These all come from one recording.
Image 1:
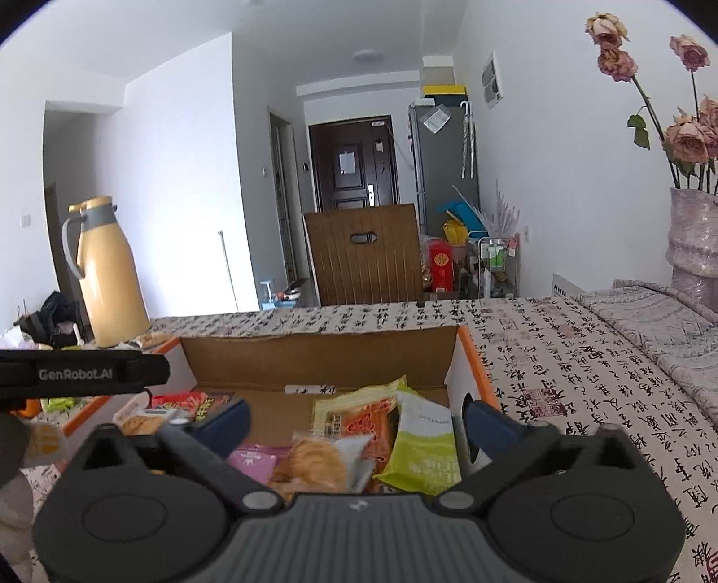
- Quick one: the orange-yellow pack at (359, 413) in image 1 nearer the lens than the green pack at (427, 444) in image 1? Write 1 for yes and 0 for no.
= 0
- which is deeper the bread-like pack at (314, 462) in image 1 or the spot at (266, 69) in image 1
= spot at (266, 69) in image 1
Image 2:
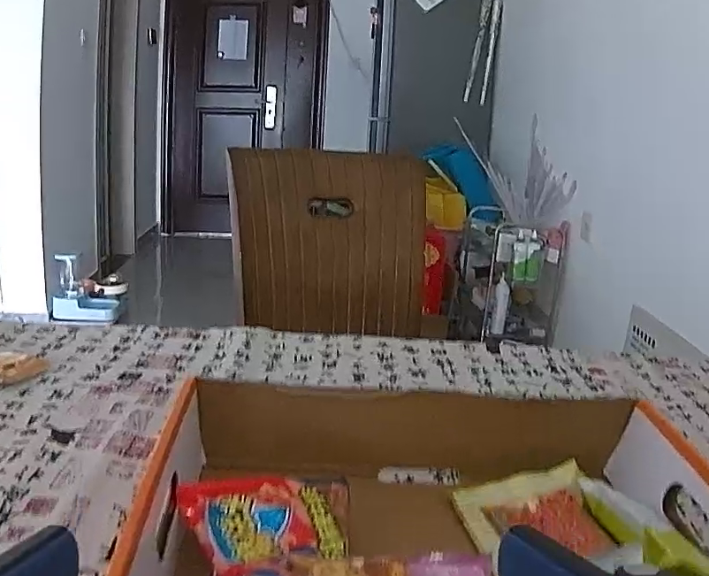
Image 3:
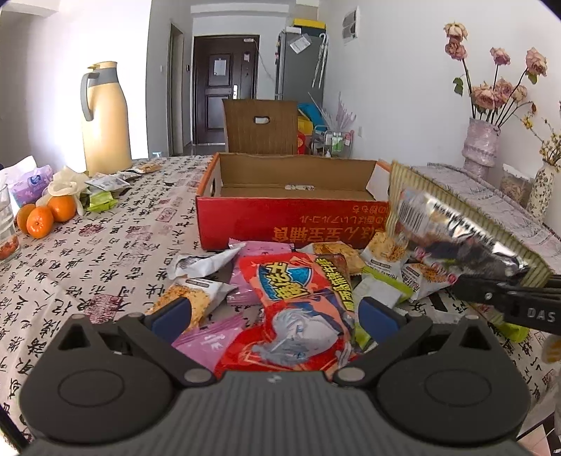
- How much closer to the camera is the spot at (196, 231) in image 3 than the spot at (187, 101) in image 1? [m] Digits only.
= 1.82
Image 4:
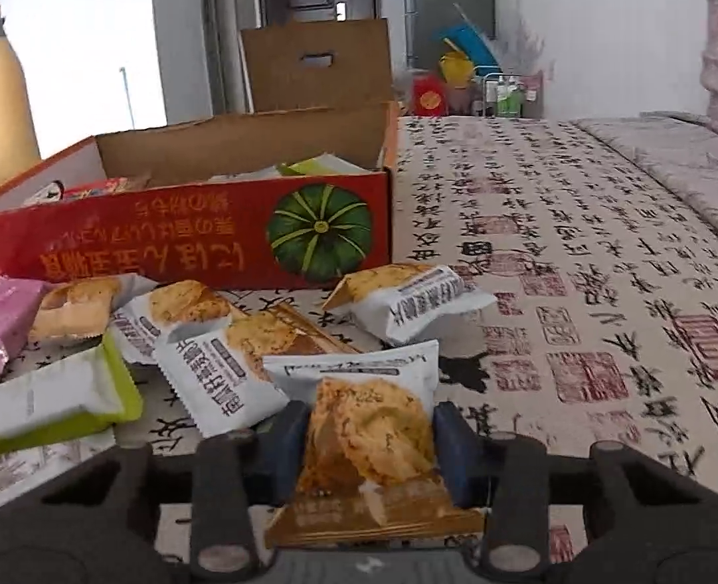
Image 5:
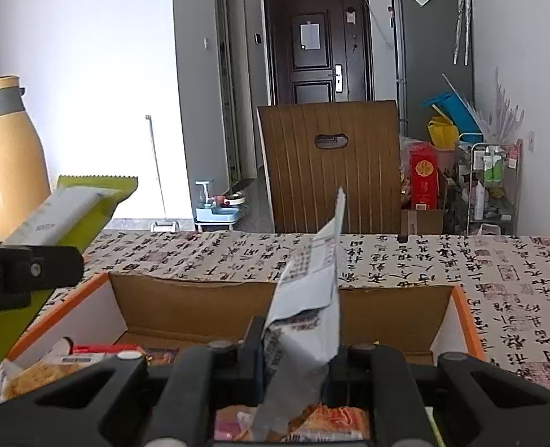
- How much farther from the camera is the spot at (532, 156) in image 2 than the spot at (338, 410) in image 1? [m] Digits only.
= 2.18
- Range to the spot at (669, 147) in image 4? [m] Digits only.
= 0.53
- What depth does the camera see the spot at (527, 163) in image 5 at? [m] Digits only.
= 1.64
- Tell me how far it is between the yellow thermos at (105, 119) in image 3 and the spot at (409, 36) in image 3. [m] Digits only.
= 1.58
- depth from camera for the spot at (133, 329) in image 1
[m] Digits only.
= 0.57
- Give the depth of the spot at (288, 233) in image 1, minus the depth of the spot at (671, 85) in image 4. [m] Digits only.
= 2.75
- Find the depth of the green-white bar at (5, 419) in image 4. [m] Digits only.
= 0.17
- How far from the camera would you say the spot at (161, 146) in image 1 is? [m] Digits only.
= 2.34
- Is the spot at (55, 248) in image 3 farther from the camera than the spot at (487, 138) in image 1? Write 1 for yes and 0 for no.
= 0
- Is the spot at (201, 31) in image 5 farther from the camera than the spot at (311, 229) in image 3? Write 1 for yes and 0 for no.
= 1
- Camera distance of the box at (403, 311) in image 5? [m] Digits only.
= 0.33
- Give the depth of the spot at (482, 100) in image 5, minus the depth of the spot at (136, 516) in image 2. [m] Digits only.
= 2.10
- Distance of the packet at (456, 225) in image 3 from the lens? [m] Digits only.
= 0.17
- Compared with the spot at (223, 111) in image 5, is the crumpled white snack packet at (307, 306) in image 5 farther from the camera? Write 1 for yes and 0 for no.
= 0
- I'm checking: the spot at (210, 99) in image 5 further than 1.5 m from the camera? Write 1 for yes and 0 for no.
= 1
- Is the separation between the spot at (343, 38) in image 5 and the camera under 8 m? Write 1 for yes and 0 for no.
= 1
